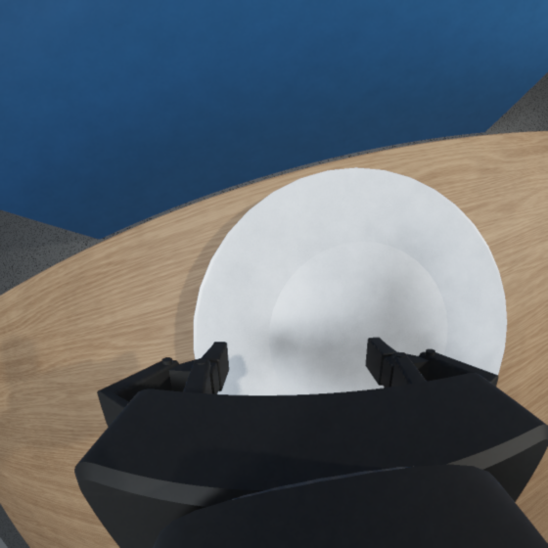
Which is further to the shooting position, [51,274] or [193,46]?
[193,46]

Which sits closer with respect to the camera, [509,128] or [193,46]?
[193,46]

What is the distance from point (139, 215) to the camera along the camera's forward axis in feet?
3.271

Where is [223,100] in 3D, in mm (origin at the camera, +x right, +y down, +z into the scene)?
(-115, -396, 542)

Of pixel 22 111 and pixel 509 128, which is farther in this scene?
pixel 509 128

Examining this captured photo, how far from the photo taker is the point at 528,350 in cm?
19.6

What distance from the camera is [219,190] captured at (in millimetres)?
1024

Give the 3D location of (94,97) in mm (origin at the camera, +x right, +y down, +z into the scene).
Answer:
(-349, -343, 384)

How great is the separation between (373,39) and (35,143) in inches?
30.35

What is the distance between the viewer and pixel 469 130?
0.925 metres

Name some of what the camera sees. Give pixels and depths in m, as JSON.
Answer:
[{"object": "plate", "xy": [347, 285], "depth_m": 0.215}]

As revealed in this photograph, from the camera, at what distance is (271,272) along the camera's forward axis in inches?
8.51

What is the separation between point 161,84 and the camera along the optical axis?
0.432 meters

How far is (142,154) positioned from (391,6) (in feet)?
2.250

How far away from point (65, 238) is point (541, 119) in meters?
2.742

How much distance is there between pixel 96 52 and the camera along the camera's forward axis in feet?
0.948

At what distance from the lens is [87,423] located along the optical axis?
0.752ft

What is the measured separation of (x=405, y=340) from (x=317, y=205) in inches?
5.17
